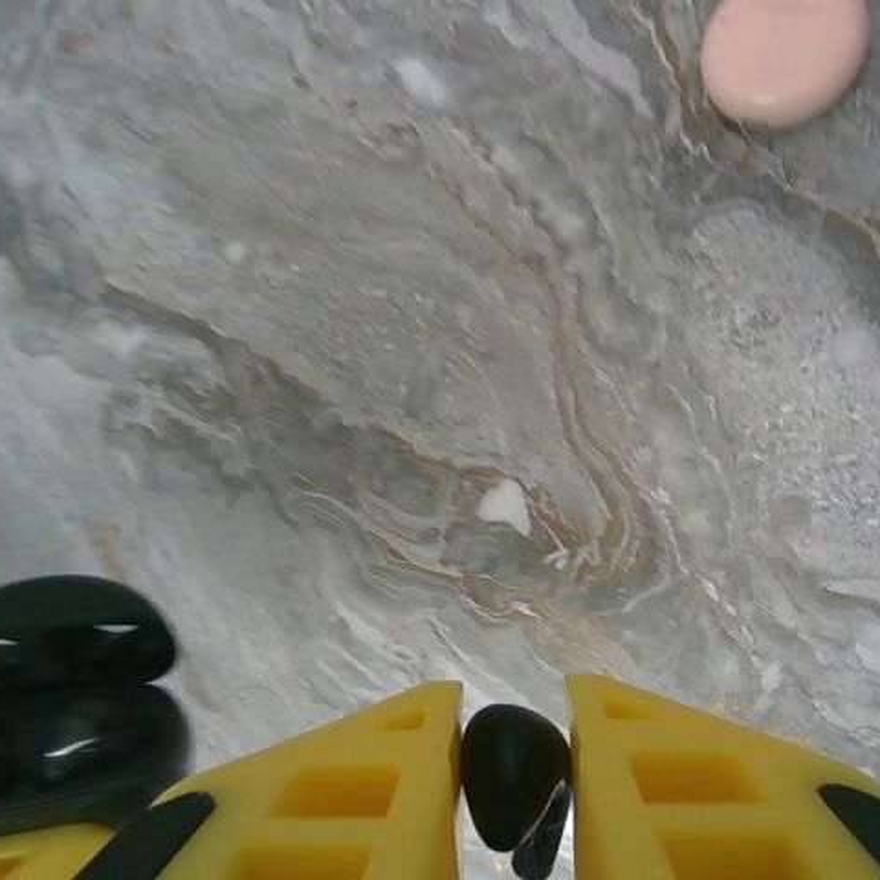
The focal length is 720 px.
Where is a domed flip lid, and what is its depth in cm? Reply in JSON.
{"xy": [61, 631], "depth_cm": 12.7}
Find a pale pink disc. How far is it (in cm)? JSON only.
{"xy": [780, 59], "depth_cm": 21.8}
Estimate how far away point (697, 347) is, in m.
0.24
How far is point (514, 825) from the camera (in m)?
0.09
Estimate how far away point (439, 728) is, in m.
0.08
